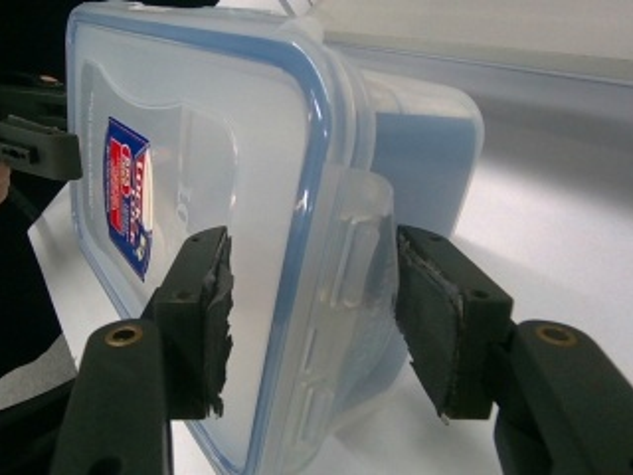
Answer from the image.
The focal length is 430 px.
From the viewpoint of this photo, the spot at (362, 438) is 0.160 m away.
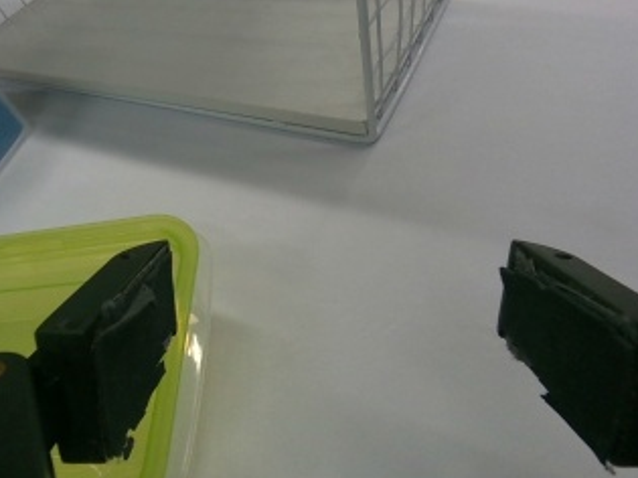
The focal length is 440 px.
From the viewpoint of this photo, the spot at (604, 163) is 0.215 m away.
